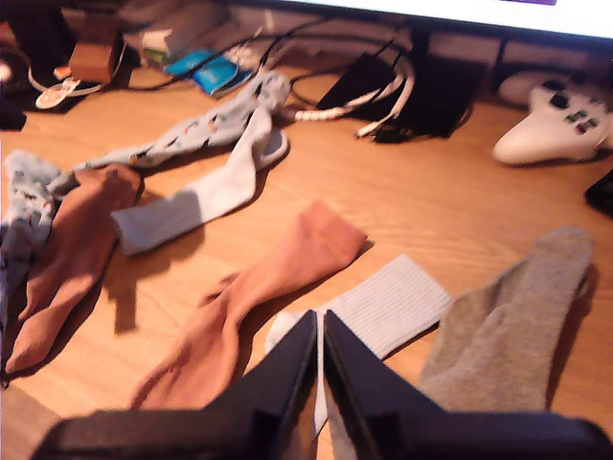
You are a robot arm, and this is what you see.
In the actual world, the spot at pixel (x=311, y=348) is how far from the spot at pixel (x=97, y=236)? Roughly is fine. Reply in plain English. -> Roughly 41 cm in a straight line.
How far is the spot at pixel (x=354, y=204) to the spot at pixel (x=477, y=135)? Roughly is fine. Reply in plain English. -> It's about 18 cm.
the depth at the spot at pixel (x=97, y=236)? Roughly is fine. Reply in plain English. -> 45 cm or so.
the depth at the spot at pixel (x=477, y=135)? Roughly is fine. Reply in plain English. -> The spot at pixel (x=477, y=135) sits about 51 cm away.
